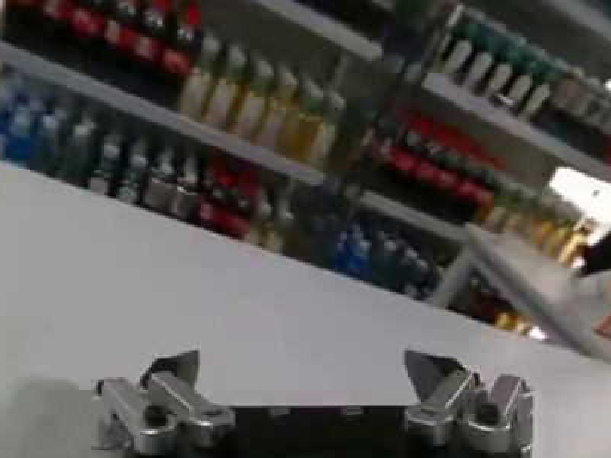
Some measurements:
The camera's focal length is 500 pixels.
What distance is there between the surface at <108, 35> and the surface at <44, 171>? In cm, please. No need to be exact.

Just about 37 cm.

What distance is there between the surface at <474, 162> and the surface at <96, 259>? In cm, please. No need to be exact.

Just about 131 cm.

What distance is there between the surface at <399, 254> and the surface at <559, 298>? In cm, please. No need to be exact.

Just about 54 cm.

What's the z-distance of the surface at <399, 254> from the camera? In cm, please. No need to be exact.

Roughly 158 cm from the viewpoint.

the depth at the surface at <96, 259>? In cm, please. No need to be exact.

It's roughly 42 cm from the lens.

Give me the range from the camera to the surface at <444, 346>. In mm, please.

606 mm from the camera.

